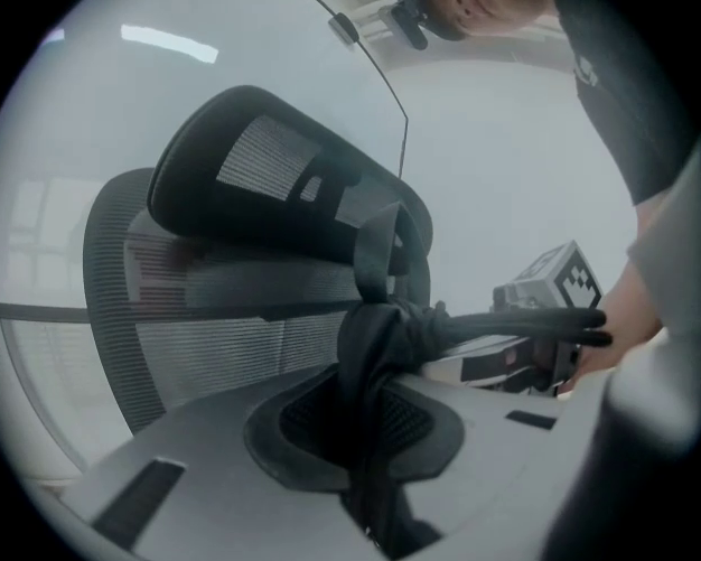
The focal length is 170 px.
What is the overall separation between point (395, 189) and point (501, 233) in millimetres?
667

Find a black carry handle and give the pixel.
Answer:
[517,324]

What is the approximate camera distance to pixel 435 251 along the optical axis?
0.713 meters

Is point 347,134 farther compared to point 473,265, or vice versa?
point 473,265

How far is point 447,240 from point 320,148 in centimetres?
70.3

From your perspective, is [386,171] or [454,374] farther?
[386,171]

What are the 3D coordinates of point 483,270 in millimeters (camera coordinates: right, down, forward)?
(564, -44, 611)

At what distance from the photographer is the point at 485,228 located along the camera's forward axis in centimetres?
61.6

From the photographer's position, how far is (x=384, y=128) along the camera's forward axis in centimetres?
48.5

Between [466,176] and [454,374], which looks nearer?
[454,374]

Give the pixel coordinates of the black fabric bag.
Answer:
(374, 330)

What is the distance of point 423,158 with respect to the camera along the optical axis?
735 mm

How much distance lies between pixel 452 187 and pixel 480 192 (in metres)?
0.134

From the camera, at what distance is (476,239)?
636 mm

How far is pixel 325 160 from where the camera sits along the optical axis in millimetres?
185

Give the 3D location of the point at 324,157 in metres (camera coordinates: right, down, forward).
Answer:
(-0.033, -0.154, 0.182)

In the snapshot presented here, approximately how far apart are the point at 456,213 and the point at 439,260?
236 millimetres

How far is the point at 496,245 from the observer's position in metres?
0.595

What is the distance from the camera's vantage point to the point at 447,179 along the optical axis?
0.686 m
